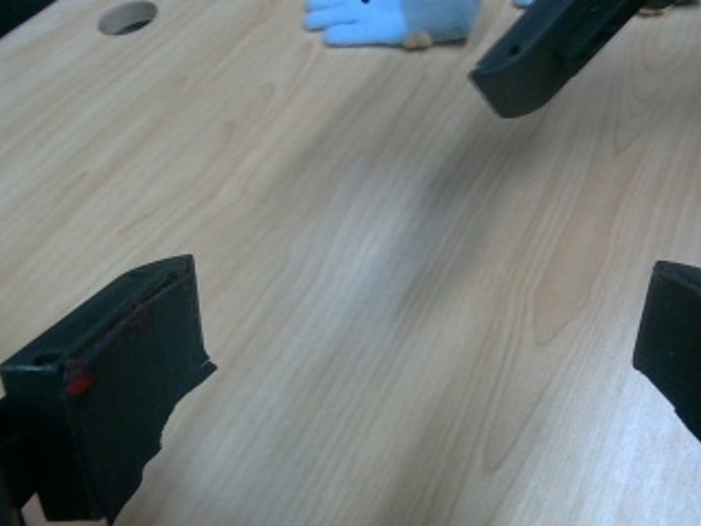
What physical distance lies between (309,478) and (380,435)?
33 millimetres

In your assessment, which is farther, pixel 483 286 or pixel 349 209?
pixel 349 209

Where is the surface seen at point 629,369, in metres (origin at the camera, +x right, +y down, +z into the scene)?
(0.118, 0.045, 0.194)

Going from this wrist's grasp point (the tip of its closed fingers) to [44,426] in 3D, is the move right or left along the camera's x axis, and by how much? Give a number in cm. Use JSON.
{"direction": "left", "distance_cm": 5.4}

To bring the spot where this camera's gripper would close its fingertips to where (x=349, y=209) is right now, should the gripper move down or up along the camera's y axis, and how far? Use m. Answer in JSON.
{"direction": "up", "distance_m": 0.037}

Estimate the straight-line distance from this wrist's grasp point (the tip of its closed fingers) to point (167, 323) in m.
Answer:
0.06

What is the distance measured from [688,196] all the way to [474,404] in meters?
0.16

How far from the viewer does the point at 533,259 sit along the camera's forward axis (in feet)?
0.75

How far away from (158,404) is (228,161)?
236mm

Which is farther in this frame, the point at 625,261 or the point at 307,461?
the point at 625,261

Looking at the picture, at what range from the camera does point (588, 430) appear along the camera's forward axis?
0.604 ft

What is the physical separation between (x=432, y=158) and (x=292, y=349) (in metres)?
0.13

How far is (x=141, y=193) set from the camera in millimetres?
288

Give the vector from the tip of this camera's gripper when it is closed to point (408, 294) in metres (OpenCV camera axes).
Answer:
(0.013, 0.008, 0.115)

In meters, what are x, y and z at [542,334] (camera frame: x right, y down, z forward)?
(0.086, 0.032, 0.208)

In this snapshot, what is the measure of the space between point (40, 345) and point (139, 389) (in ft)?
0.05

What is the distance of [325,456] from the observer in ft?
0.63

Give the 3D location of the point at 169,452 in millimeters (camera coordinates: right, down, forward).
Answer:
(-76, 80, 204)

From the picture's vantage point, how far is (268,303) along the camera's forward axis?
0.24 metres

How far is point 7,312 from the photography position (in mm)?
255

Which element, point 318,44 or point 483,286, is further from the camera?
point 318,44

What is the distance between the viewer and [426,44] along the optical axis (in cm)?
32.6

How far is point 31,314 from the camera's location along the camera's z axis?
0.25 m

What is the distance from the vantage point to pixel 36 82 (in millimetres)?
368

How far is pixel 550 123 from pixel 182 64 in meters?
0.26

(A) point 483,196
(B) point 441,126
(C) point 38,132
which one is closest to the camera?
(A) point 483,196

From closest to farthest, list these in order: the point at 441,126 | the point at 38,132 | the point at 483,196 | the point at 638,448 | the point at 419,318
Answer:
the point at 638,448 < the point at 419,318 < the point at 483,196 < the point at 441,126 < the point at 38,132
